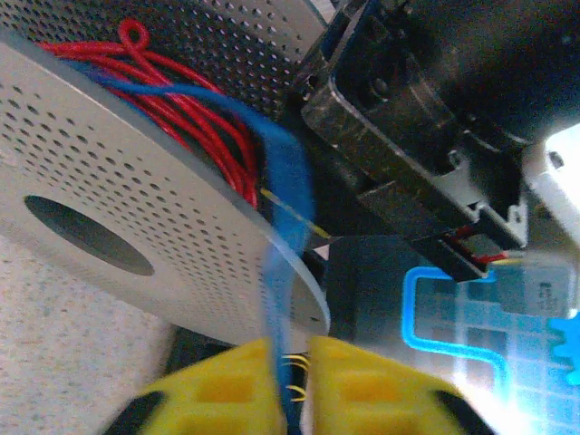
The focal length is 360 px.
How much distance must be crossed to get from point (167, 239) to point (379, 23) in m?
0.08

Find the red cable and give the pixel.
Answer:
(179, 101)

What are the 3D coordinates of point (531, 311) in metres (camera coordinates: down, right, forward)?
(0.033, 0.088, 0.129)

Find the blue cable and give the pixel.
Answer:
(283, 208)

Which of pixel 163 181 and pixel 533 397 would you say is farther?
pixel 533 397

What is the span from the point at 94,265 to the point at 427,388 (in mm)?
165

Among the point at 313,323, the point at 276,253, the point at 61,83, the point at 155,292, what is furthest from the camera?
the point at 155,292

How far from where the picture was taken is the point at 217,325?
0.572 feet

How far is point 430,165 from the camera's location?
0.246 ft

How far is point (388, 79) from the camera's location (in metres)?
0.08

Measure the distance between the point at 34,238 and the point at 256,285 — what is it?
13.2cm

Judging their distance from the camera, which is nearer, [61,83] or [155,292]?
[61,83]

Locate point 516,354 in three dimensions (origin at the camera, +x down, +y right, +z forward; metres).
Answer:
(0.193, 0.325, 0.507)

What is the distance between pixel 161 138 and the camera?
66mm

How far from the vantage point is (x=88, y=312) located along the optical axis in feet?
0.90

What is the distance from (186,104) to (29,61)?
0.226ft

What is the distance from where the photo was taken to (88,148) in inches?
2.94

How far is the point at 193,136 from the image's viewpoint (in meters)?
0.13

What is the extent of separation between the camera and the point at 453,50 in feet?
0.23
